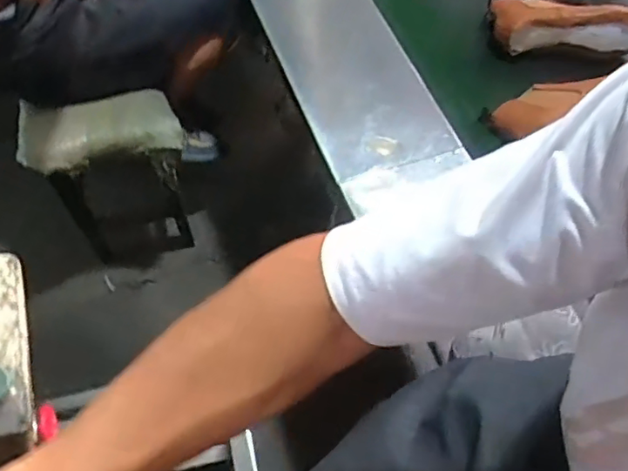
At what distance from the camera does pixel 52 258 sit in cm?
230.0

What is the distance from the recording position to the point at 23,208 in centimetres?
219.0

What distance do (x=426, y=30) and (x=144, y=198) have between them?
2.578 feet

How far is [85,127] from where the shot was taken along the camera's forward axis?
1159mm

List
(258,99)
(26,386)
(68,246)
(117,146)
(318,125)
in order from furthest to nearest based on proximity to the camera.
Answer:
(68,246), (258,99), (117,146), (318,125), (26,386)

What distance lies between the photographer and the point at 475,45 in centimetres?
109.4

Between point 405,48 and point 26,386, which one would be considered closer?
point 26,386

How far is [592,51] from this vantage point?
3.564ft

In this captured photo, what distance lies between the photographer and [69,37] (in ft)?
3.686

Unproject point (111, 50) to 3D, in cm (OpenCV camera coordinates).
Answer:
(-41.0, -37.7, 117.5)

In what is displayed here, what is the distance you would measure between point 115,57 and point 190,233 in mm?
536

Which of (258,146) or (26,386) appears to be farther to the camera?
(258,146)

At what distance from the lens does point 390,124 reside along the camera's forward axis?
0.960 metres

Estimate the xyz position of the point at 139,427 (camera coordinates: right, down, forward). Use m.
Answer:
(-0.098, 0.108, 0.327)

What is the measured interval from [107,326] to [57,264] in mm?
1108

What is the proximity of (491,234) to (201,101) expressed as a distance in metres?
1.168

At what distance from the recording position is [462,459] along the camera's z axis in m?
0.573

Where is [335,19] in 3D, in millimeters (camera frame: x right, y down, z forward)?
(41, -402, 1068)

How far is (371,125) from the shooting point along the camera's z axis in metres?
0.956

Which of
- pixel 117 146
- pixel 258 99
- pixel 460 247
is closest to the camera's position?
pixel 460 247

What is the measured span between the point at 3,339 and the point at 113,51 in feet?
2.318

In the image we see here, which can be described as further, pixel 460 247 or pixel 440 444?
pixel 440 444

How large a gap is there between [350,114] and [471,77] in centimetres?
27.8
